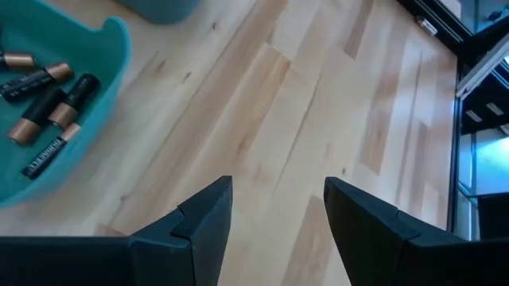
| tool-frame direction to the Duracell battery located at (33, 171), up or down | down |
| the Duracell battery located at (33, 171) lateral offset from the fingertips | left 0.169 meters |
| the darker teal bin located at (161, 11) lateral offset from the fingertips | left 0.100 meters |
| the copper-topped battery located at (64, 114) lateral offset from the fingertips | left 0.159 meters |
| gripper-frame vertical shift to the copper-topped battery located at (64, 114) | up 0.011 meters |
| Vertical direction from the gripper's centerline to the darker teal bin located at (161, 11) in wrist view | up |
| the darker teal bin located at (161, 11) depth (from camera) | 0.241 meters |
